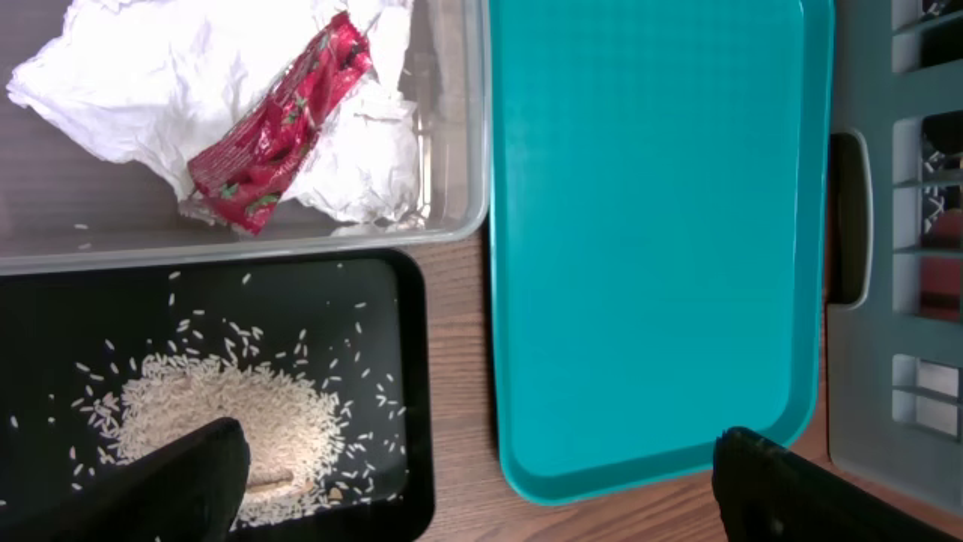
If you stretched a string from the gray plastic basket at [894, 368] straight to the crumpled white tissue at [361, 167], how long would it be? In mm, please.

about 449 millimetres

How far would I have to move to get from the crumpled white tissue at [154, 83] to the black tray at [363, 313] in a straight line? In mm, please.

about 171 millimetres

